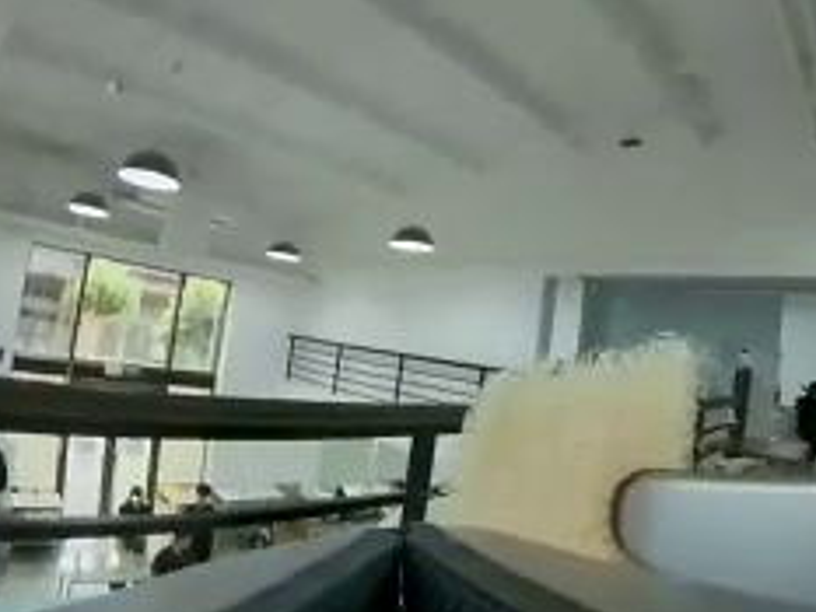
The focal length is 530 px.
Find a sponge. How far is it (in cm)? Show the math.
Pixel: (576, 445)
Edge pixels: (469, 410), (691, 461)
Size in the image = sqrt((691 - 469)^2 + (461 - 410)^2) = 228 px
True size: about 6.2 cm
Distance from the camera = focal length * true size / size in the image = 530 * 6.2 / 228 = 14.4 cm
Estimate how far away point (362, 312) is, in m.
6.372
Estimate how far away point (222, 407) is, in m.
0.914
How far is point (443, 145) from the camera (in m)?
5.568
